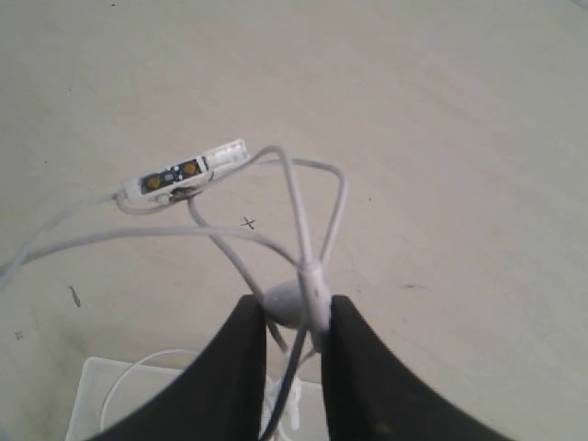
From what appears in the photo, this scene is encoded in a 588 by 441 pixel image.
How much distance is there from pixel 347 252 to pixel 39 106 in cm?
23.0

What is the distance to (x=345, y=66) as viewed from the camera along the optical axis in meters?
0.36

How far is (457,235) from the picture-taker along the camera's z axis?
0.30 meters

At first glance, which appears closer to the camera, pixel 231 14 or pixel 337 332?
pixel 337 332

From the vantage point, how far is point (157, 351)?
244 mm

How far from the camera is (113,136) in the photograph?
12.07 inches

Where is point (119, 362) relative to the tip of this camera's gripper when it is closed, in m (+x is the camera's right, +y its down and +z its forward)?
(-0.089, 0.051, 0.118)

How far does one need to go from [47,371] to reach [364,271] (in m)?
0.18

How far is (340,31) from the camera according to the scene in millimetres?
379

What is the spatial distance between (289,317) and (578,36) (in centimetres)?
43.5

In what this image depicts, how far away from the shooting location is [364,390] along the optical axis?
0.07 m

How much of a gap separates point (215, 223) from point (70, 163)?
102 millimetres

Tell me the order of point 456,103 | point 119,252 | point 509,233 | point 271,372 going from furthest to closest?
point 456,103
point 509,233
point 119,252
point 271,372

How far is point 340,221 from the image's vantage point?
11.50 inches

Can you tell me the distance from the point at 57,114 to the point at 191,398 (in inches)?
11.64

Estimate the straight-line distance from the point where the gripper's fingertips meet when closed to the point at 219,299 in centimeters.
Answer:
15.0

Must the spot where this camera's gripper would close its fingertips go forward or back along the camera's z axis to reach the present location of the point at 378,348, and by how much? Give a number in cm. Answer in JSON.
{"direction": "back", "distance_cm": 3.6}

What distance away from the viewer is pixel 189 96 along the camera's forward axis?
1.080 feet

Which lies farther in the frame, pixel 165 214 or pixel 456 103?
pixel 456 103

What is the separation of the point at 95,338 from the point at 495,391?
22.2 centimetres

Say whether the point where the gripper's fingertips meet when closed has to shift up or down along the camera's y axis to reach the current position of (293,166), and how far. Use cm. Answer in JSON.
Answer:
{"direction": "up", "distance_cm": 5.6}

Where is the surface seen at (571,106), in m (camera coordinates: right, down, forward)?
(0.223, -0.077, 0.365)

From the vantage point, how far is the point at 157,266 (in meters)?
0.27

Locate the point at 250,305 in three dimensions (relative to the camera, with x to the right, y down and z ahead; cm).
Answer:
(-1.0, 2.4, 10.5)

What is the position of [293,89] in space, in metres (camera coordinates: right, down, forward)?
(0.001, -0.086, 0.343)

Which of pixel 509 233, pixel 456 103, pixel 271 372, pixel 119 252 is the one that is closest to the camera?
pixel 271 372
